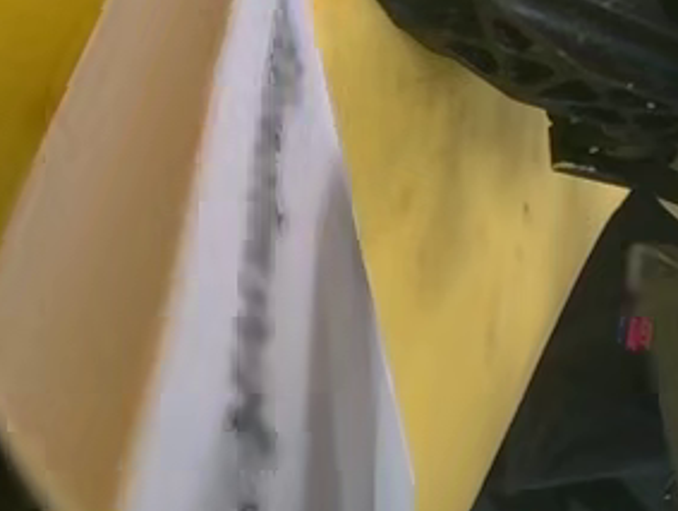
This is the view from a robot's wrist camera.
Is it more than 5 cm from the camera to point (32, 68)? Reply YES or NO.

YES.

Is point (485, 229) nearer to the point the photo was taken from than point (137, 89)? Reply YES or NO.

NO.

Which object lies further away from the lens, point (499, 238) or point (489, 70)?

Point (499, 238) is the farther one.

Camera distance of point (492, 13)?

Its depth is about 13.2 cm.

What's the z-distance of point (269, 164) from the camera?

6.9 cm, roughly.

